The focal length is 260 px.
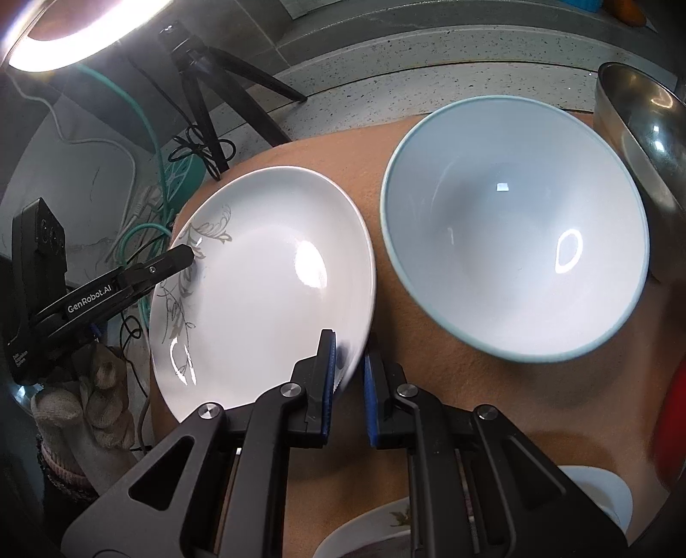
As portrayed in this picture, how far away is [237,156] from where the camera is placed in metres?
0.31

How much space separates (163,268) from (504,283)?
0.21 m

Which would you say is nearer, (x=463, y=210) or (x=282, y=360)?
(x=463, y=210)

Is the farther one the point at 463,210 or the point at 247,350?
the point at 247,350

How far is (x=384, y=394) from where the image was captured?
0.08 m

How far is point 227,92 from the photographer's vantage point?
0.17 meters

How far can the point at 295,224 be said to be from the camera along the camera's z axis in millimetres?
164

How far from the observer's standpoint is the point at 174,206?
1.047 ft

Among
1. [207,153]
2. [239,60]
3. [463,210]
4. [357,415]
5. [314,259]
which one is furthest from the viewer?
[207,153]

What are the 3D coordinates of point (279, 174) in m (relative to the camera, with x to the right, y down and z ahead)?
(-0.043, -0.064, 0.162)

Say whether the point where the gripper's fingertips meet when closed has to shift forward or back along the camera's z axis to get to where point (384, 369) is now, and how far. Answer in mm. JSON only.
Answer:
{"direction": "back", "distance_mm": 37}

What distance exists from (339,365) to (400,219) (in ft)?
0.22

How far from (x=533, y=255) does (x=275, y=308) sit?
14.3 centimetres

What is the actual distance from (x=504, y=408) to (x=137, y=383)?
446 millimetres

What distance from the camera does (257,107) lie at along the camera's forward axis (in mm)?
190

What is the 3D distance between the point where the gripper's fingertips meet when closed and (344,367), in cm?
2.4

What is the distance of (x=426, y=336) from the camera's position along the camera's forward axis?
5.00 inches

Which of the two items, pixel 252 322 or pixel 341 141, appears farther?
pixel 341 141

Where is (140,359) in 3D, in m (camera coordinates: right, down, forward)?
(-0.305, 0.131, 0.292)

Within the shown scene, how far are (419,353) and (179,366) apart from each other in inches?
6.46

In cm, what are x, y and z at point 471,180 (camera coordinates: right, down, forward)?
(5.8, -4.2, 10.5)

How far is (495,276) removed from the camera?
0.11 m

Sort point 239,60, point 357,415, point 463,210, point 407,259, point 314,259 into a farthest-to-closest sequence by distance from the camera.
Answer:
point 239,60
point 314,259
point 357,415
point 463,210
point 407,259

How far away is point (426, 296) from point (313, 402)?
0.159 feet

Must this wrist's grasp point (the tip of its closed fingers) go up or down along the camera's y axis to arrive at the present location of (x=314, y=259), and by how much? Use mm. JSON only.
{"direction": "up", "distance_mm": 44}

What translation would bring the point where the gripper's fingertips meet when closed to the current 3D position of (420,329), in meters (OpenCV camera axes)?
(0.038, -0.007, 0.000)

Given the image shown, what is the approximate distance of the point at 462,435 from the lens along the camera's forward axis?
63 mm
